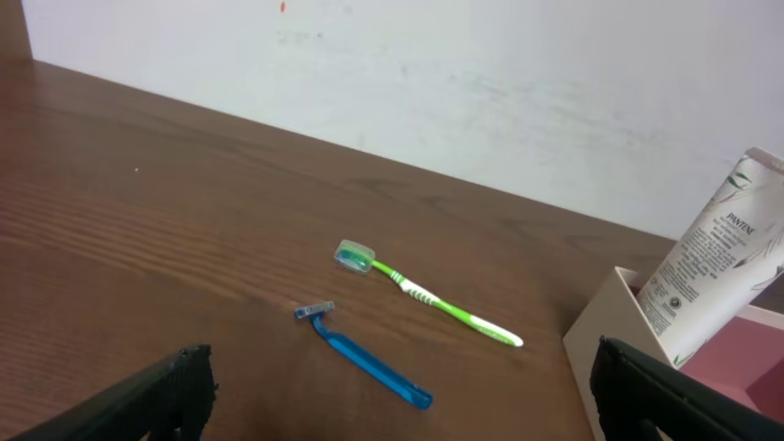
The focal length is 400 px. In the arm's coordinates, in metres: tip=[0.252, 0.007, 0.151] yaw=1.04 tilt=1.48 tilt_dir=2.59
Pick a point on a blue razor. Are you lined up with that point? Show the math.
Blue razor: at (393, 380)
Where the gripper would land if lowered straight down: below the picture
Offset right in the picture ≈ 0.047 m
Offset up in the picture ≈ 0.117 m
Picture right, in the arm's axes = (cos(yaw), sin(yaw)) = (cos(1.04), sin(1.04)) = (0.506, 0.862)
Picture up, in the arm's axes = (-sin(yaw), cos(yaw)) = (-0.862, 0.506)
Move = offset right × picture right + offset up × picture up = 0.047 × (0.506, 0.862) + 0.117 × (-0.862, 0.506) = (-0.077, 0.100) m
Goal = tip + move = (0.252, 0.007) + (-0.077, 0.100) = (0.175, 0.107) m
Length of the move = √((-0.077)² + 0.100²) = 0.126 m
Lined up (within 0.02 m)? 0.126 ≥ 0.02, so no
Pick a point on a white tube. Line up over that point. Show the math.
White tube: at (723, 263)
Where the gripper would land if lowered straight down: below the picture
Offset right in the picture ≈ 0.208 m
Offset up in the picture ≈ 0.126 m
Picture right, in the arm's axes = (cos(yaw), sin(yaw)) = (cos(1.04), sin(1.04)) = (0.506, 0.862)
Picture up, in the arm's axes = (-sin(yaw), cos(yaw)) = (-0.862, 0.506)
Move = offset right × picture right + offset up × picture up = 0.208 × (0.506, 0.862) + 0.126 × (-0.862, 0.506) = (-0.003, 0.243) m
Goal = tip + move = (0.252, 0.007) + (-0.003, 0.243) = (0.249, 0.250) m
Length of the move = √((-0.003)² + 0.243²) = 0.243 m
Lined up to begin with (within 0.02 m)? 0.243 ≥ 0.02, so no
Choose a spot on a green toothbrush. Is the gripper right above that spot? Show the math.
Green toothbrush: at (355, 256)
Where the gripper would land if lowered straight down: below the picture
Offset right in the picture ≈ 0.006 m
Offset up in the picture ≈ 0.238 m
Picture right, in the arm's axes = (cos(yaw), sin(yaw)) = (cos(1.04), sin(1.04)) = (0.506, 0.862)
Picture up, in the arm's axes = (-sin(yaw), cos(yaw)) = (-0.862, 0.506)
Move = offset right × picture right + offset up × picture up = 0.006 × (0.506, 0.862) + 0.238 × (-0.862, 0.506) = (-0.202, 0.126) m
Goal = tip + move = (0.252, 0.007) + (-0.202, 0.126) = (0.050, 0.133) m
Length of the move = √((-0.202)² + 0.126²) = 0.238 m
Lined up (within 0.02 m)? 0.238 ≥ 0.02, so no
